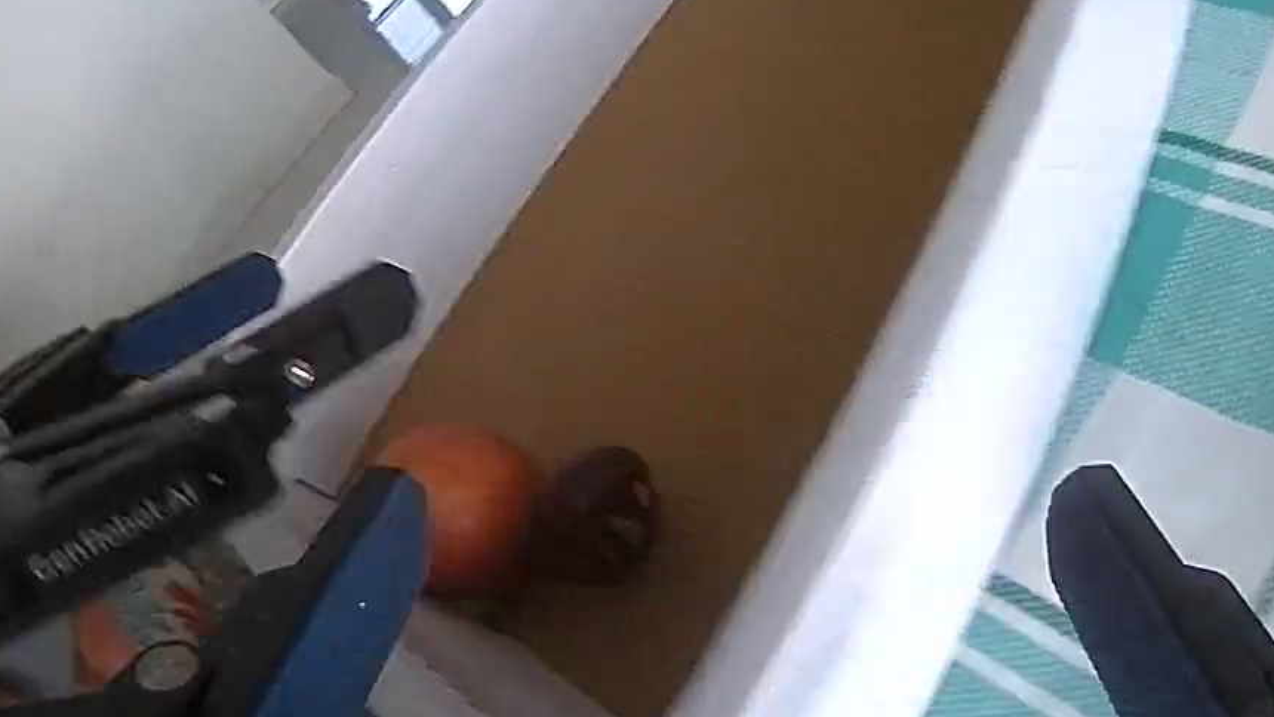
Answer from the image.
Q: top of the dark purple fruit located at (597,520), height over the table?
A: 3.4 cm
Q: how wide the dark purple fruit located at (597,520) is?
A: 4.3 cm
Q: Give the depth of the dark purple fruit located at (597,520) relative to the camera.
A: 29.3 cm
